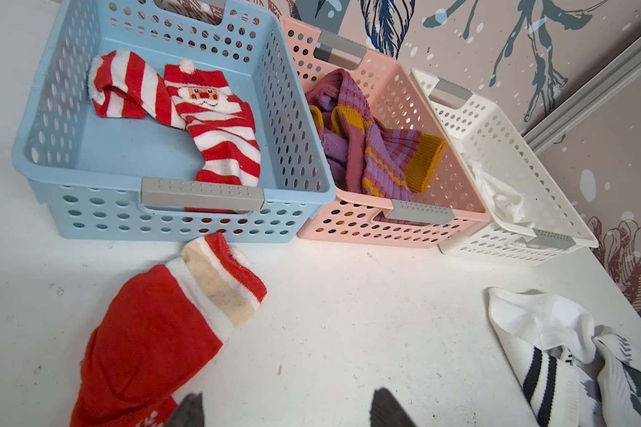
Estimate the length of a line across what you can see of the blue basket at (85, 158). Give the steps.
Real span ≈ 21.8 cm
Opposite edges: (28, 100), (307, 106)
Span in the image = √((307 − 28)² + (106 − 100)²) = 279 px
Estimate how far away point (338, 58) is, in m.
0.458
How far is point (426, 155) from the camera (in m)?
0.409
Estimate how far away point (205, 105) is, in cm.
35.1
